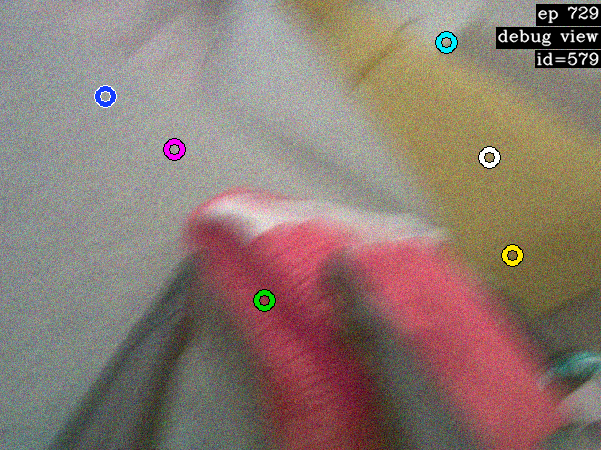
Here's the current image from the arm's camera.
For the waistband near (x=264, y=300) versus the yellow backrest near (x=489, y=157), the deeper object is the yellow backrest.
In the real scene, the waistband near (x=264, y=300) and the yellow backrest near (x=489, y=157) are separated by 0.858 m, point to point.
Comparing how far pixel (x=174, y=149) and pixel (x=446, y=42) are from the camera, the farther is pixel (x=446, y=42).
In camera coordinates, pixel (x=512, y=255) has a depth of 0.680 m.
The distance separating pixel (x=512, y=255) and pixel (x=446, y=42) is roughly 1.417 m.
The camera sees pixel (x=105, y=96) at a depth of 0.174 m.
